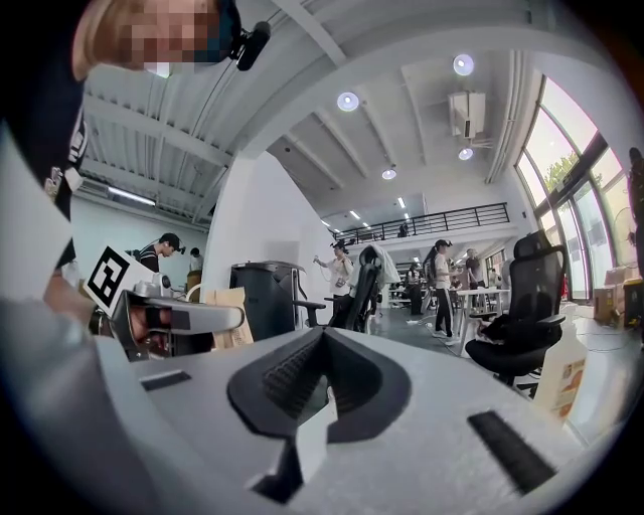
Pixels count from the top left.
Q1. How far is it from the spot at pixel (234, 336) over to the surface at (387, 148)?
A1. ~637 cm

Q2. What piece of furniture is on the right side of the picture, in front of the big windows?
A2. An office chair

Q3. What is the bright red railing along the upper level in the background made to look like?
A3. The railing along the upper level is black, not red.

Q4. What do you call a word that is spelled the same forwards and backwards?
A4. A word spelled the same forwards and backwards is called a palindrome.

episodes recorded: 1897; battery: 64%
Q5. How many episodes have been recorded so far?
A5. 1897 episodes have been recorded so far.

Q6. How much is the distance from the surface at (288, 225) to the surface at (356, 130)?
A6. ~428 cm

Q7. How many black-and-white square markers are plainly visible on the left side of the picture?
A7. One

